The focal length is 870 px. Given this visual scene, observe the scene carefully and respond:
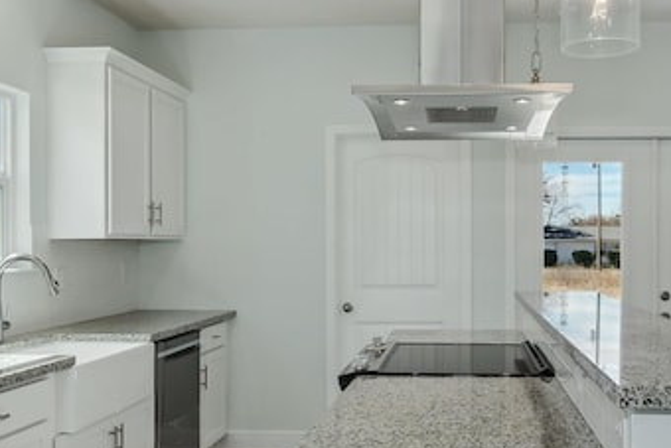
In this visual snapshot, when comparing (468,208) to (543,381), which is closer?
(543,381)

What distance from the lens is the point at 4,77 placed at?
382 centimetres

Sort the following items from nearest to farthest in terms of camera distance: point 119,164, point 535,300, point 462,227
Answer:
1. point 535,300
2. point 119,164
3. point 462,227

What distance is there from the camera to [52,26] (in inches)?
168

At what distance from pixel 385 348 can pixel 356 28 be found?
9.16 ft

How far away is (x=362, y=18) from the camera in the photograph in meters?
5.32

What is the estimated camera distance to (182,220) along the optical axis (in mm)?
5483

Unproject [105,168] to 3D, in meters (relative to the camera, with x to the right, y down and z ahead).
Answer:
(-1.16, -0.28, 4.29)

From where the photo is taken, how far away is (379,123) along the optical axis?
3.38m

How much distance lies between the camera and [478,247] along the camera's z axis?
549cm

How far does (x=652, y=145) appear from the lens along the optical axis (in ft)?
18.2

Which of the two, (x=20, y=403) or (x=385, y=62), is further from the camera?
(x=385, y=62)

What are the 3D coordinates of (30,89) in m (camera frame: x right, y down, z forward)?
(-1.47, -0.65, 4.06)

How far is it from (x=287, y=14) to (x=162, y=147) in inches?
42.9

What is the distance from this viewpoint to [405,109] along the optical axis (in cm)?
314

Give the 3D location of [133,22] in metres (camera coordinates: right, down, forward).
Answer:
(-1.27, -1.26, 5.34)

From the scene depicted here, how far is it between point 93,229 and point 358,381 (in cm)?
210

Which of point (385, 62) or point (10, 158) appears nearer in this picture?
point (10, 158)

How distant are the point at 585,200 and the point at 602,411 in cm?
392

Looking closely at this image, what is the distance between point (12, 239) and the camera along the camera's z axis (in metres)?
3.99

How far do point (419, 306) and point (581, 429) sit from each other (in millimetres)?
3534

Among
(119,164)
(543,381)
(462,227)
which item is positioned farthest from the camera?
(462,227)

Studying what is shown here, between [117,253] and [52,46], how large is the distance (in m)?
1.40
